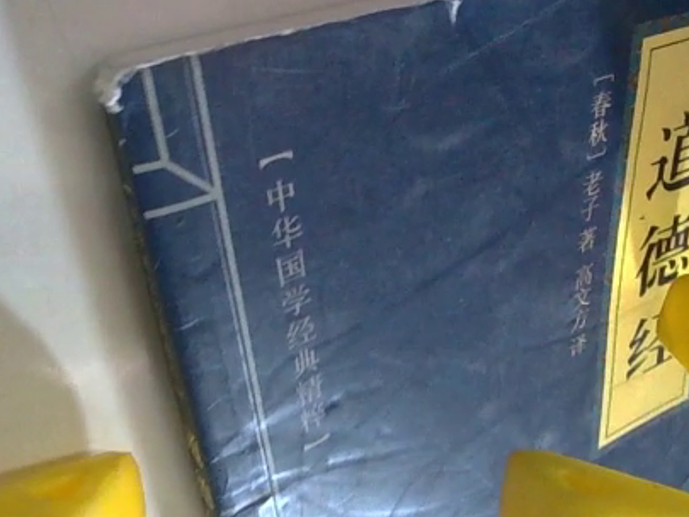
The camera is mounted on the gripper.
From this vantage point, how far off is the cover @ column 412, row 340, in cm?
10.7 cm
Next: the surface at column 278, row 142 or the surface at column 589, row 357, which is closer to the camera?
The surface at column 278, row 142
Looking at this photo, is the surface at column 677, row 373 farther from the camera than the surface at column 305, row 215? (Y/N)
Y
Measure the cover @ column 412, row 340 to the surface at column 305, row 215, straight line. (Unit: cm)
3.2 cm
